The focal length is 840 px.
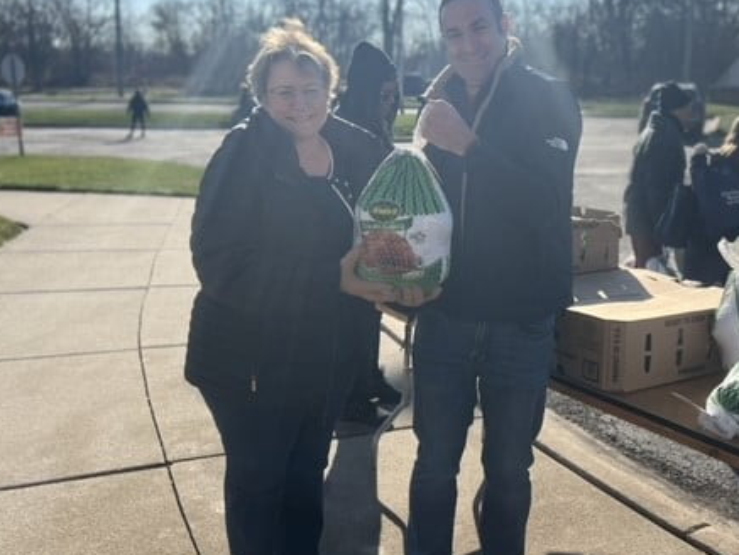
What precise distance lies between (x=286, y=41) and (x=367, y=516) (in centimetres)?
199

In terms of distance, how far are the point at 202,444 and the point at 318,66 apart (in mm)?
2307

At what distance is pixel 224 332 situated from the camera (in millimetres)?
2394

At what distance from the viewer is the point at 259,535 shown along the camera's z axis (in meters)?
2.51

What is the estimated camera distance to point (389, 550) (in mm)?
3245

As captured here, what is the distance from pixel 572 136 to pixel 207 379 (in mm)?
1253

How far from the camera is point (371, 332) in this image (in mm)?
4268

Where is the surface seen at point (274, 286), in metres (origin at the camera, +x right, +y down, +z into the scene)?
(-0.26, 0.02, 2.34)

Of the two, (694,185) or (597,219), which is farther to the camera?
(694,185)

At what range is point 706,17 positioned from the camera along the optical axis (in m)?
62.6

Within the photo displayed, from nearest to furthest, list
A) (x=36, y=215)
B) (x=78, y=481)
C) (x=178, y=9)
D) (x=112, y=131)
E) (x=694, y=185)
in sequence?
(x=78, y=481) < (x=694, y=185) < (x=36, y=215) < (x=112, y=131) < (x=178, y=9)

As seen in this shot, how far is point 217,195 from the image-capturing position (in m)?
2.29

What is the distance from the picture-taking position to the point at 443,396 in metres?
2.53

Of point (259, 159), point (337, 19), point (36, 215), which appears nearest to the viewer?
point (259, 159)

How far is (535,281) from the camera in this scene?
2.38m

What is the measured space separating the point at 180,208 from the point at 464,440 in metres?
9.34

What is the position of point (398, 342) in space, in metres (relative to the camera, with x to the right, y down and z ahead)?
(0.20, 0.44, 5.81)

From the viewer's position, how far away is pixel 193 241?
2.38 metres

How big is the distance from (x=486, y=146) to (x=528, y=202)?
7.7 inches

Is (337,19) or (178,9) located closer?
(337,19)

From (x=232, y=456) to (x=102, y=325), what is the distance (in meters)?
3.91

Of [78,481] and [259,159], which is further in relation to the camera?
[78,481]

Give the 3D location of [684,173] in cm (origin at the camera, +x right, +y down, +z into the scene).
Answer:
(225, -74, 594)
